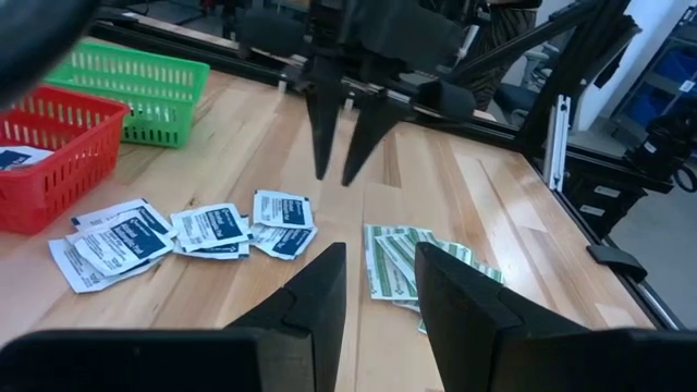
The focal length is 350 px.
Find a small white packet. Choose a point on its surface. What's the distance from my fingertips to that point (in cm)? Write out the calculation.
Where the fingertips would meet: pixel (383, 261), depth ~ 11.0 cm
Small white packet: pixel (281, 208), depth ~ 30.8 cm
Forward = object depth - fingertip depth = 30.8 - 11.0 = 19.8 cm
Right of the fingertips ~ -7.0 cm
Down from the fingertips ~ -1.1 cm
Total distance = sqrt(forward**2 + right**2 + down**2) = sqrt(19.8**2 + (-7.0)**2 + (-1.1)**2) = 21.0 cm
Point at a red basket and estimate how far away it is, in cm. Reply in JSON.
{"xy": [63, 121], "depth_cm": 28.3}
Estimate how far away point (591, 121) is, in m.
3.477
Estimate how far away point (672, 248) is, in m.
2.149
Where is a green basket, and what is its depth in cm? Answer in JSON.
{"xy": [154, 82], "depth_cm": 39.0}
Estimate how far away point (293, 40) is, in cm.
24.9
